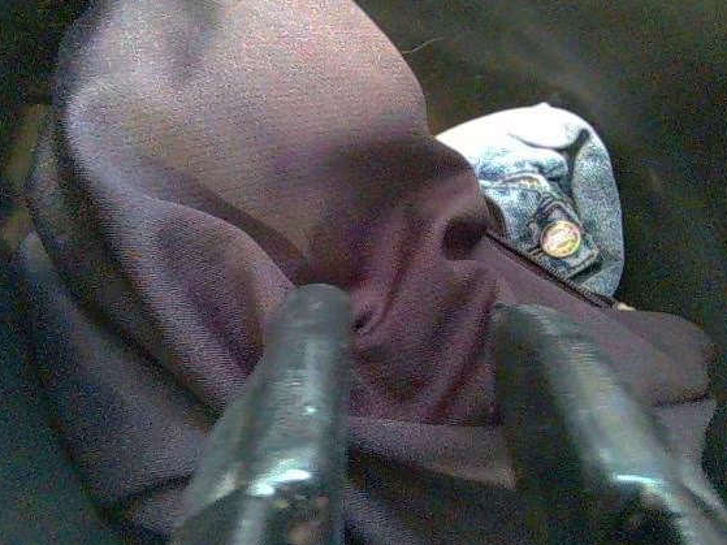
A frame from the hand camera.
d(the spot at pixel <118, 312>, the dark garment at <280, 195>): 4.4 cm
the dark garment at <280, 195> depth from viewpoint: 12.8 cm
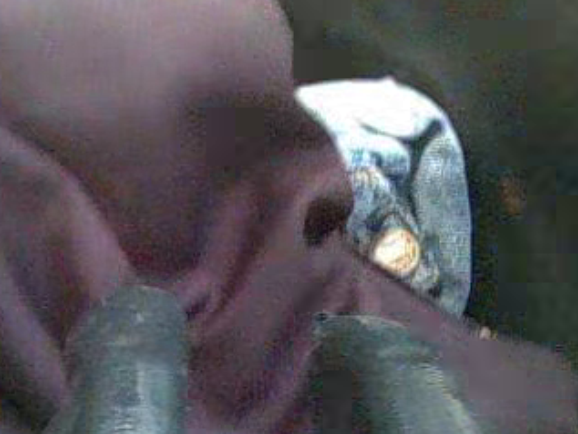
d(the dark garment at <68, 90>, the spot at pixel <495, 155>): 23.8 cm
the spot at pixel <495, 155> depth from viewpoint: 33.1 cm
